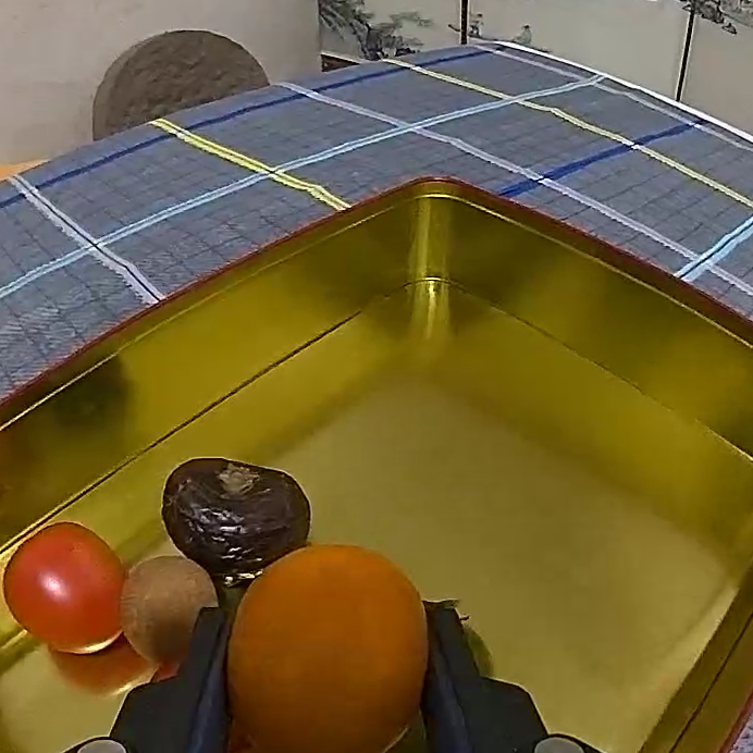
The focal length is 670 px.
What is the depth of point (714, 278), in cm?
27.3
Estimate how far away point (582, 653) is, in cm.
16.1
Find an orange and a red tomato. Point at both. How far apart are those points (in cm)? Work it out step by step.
Orange: pixel (329, 638), depth ≈ 9.7 cm
Red tomato: pixel (63, 573), depth ≈ 15.2 cm
Gap across the image ≈ 6.3 cm
Depth gap = 15.2 − 9.7 = 5.5 cm
Total distance = √(gap across the image² + depth gap²) = √(6.3² + 5.5²) = 8.4 cm
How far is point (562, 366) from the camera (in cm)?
23.0
